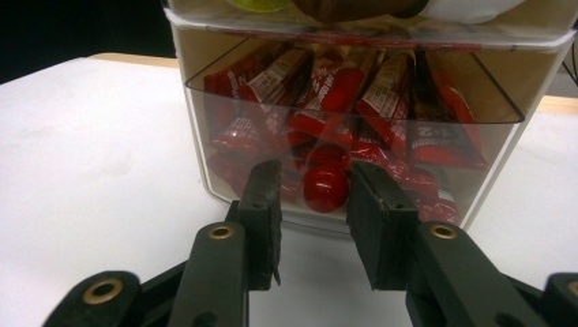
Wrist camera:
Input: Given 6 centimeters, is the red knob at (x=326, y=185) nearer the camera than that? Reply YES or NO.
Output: NO
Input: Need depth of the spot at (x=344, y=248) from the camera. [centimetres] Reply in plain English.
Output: Roughly 15.4 centimeters from the viewpoint.
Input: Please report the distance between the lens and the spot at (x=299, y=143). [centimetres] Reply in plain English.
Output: The spot at (x=299, y=143) sits about 10.1 centimeters away.
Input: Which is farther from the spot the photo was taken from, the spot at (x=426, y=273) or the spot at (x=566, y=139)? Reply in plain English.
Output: That's the spot at (x=566, y=139).
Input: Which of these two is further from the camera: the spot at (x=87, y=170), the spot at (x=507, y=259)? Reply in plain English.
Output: The spot at (x=87, y=170) is the farther one.
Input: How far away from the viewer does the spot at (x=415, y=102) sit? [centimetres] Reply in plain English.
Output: About 10.3 centimeters from the camera.
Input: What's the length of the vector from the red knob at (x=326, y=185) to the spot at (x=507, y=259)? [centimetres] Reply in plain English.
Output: I'd say 12.5 centimeters.
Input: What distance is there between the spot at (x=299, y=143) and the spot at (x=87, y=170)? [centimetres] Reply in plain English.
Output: Close to 17.7 centimeters.
